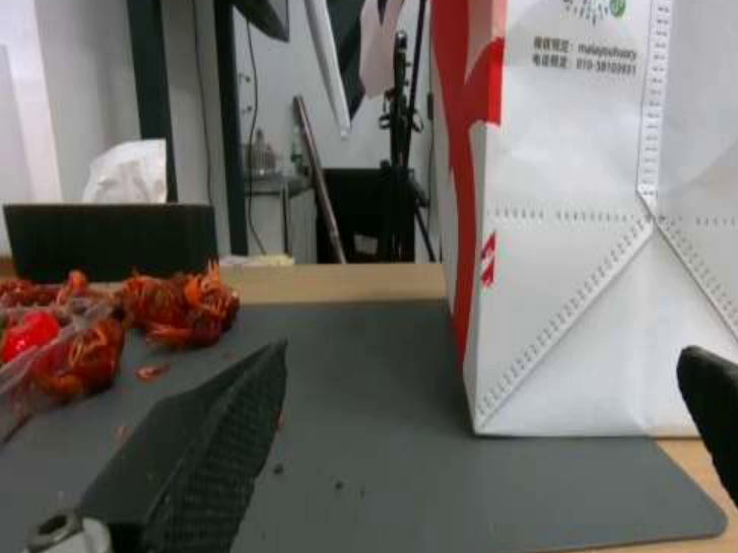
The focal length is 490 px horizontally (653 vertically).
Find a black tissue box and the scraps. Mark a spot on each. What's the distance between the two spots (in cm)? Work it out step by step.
Black tissue box: pixel (104, 236), depth ≈ 64.4 cm
Scraps: pixel (176, 301), depth ≈ 47.1 cm
Offset across the image ≈ 20.3 cm
Depth offset = 64.4 − 47.1 = 17.3 cm
Total distance = √(offset across the image² + depth offset²) = √(20.3² + 17.3²) = 26.7 cm
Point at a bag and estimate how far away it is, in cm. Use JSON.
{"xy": [663, 176], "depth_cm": 25.6}
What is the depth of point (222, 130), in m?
1.279
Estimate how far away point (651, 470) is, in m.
0.250
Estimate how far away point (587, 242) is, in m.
0.260
